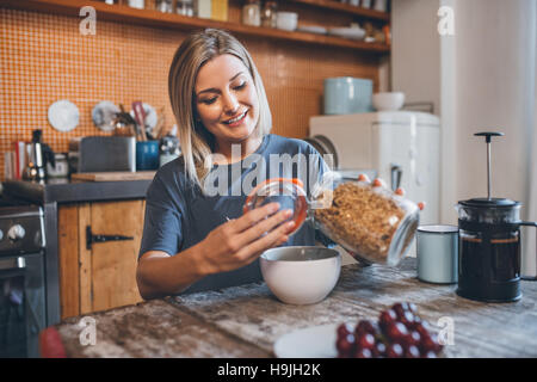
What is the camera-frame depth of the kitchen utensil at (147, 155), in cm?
226.4
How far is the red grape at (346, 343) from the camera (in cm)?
63.0
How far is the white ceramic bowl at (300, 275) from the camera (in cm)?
85.4
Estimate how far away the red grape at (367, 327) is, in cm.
64.7
